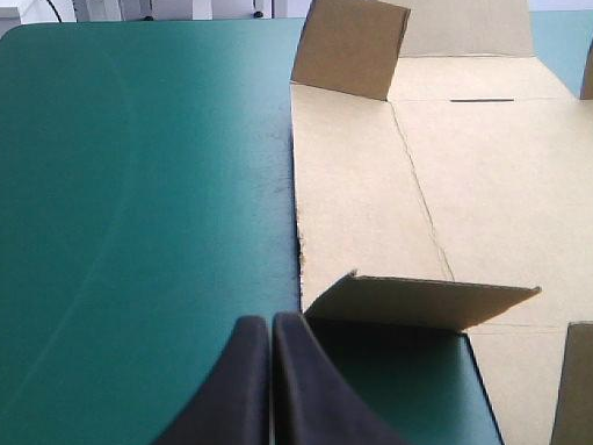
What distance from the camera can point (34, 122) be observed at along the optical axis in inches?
19.91

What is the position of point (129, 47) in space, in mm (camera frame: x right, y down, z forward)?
(-188, -198, 634)

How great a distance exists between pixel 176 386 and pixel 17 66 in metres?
0.446

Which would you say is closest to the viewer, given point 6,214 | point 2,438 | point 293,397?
point 293,397

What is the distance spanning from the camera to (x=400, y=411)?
30.0cm

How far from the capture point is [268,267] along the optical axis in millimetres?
374

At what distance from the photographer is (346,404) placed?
0.083 meters

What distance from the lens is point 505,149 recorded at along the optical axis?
0.491m

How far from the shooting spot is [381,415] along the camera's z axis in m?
0.298

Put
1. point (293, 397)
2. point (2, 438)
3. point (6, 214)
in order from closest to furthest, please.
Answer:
point (293, 397) → point (2, 438) → point (6, 214)

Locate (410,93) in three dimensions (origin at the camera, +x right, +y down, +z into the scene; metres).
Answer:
(0.110, -0.126, 0.563)

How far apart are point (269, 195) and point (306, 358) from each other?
34.0 centimetres

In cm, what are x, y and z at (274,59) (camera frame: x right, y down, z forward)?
(-2.4, -17.6, 61.6)

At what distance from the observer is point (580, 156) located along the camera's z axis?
486mm

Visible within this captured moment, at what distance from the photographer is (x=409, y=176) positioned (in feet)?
1.503

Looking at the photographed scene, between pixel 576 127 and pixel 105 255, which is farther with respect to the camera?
pixel 576 127

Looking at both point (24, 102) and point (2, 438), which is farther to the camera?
point (24, 102)

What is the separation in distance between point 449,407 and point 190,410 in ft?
0.820

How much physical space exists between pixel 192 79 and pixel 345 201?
0.794 ft

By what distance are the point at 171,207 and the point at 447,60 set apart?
1.178 ft

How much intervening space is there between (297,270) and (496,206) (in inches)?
6.39

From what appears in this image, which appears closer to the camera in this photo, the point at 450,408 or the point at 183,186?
the point at 450,408

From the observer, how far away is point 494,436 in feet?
0.959
